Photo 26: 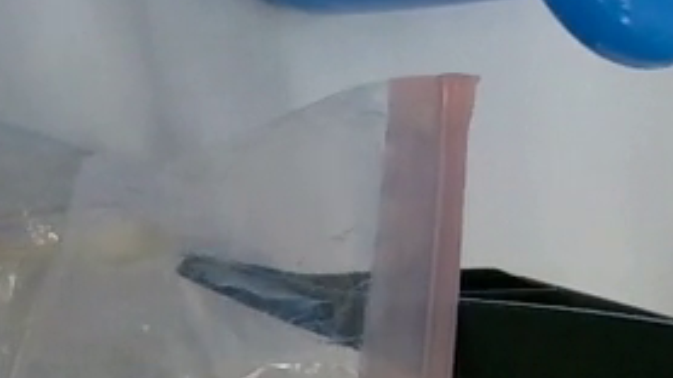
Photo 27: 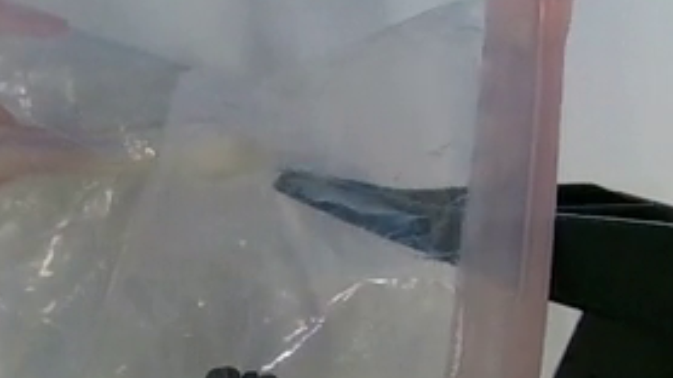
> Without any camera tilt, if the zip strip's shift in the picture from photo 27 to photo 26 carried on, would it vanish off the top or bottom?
bottom
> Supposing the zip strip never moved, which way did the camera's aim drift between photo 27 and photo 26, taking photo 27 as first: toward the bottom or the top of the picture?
the top
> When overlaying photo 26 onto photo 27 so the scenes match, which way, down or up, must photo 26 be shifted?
up
